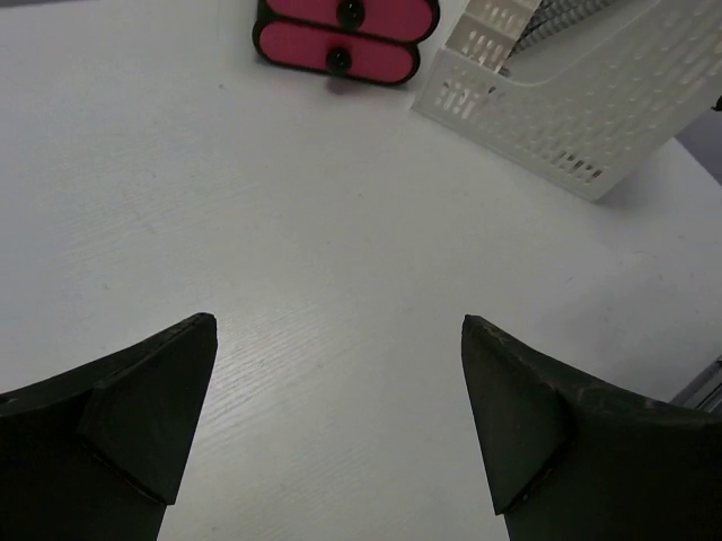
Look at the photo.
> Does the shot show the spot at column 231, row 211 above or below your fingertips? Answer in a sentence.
The spot at column 231, row 211 appears above the fingertips in the shot.
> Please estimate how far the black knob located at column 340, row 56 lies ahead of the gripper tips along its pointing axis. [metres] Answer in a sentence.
The fingertips would draw even with the black knob located at column 340, row 56 after a forward move of 0.427 metres.
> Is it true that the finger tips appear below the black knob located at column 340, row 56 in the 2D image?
Yes.
